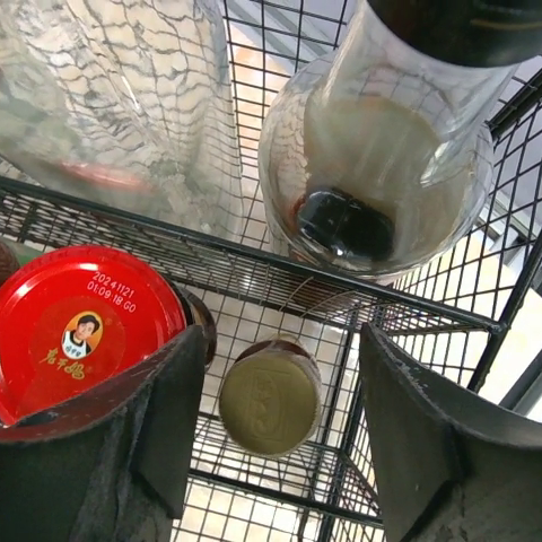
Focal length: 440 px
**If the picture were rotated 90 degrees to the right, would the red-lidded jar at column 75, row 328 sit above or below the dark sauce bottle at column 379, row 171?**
Above

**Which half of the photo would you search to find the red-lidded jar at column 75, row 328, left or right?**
Left

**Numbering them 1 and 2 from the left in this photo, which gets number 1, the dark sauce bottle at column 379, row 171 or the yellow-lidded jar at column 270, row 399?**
The yellow-lidded jar

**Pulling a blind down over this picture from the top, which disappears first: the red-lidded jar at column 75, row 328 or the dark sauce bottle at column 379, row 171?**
The dark sauce bottle

